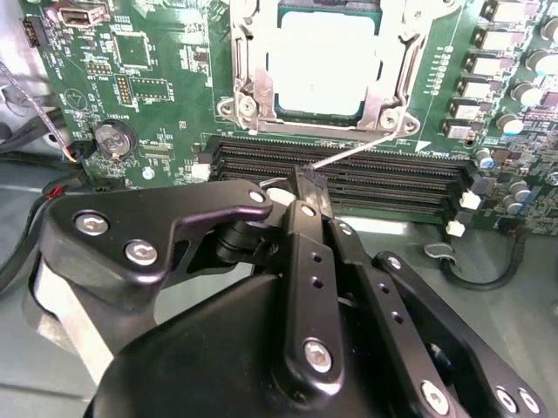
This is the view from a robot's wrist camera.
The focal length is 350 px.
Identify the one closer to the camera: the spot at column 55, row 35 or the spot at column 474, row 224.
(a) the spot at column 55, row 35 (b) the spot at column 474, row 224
a

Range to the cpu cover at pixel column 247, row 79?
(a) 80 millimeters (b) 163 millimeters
b

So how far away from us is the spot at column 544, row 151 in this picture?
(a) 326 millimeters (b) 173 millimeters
b

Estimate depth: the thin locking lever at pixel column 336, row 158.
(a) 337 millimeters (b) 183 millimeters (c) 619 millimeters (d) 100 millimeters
b

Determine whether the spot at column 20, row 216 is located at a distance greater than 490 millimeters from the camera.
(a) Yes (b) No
b

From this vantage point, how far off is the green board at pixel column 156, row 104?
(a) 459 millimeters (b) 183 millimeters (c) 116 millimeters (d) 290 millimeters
b

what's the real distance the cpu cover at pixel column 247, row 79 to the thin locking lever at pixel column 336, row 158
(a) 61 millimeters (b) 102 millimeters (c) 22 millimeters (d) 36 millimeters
a

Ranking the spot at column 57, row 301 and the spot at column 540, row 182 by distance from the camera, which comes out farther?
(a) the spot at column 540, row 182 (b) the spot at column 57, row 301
a

